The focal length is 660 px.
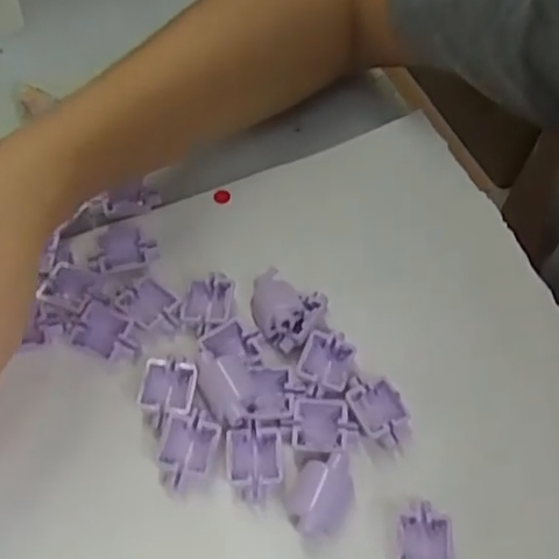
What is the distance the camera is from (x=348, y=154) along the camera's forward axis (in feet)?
1.04

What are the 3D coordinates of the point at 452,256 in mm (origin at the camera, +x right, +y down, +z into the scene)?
(77, -10, 291)

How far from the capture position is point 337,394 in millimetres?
255

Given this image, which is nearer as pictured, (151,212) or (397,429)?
(397,429)

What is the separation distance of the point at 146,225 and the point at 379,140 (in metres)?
0.12

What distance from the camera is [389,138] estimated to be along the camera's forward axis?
1.047 feet

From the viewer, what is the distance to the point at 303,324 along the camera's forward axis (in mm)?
262

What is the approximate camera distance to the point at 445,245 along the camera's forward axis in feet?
0.96

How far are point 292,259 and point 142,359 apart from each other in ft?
0.26

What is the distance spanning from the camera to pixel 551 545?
0.24m

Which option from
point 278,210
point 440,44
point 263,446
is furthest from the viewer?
point 278,210

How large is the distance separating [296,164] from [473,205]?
0.09 meters

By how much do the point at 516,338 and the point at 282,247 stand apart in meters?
0.11

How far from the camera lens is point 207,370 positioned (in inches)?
9.87

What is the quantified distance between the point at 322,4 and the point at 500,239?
129 millimetres

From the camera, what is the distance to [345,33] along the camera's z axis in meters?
0.29

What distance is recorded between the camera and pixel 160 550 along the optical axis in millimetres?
257

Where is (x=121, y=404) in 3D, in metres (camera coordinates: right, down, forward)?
(-0.061, 0.049, 0.262)

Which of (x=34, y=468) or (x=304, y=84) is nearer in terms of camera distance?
(x=34, y=468)

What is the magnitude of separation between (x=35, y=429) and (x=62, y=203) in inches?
3.64

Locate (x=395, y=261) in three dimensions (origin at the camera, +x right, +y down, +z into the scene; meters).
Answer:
(0.052, -0.008, 0.295)

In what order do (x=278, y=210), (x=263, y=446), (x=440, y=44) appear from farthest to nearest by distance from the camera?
(x=278, y=210)
(x=440, y=44)
(x=263, y=446)

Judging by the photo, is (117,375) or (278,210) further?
(278,210)
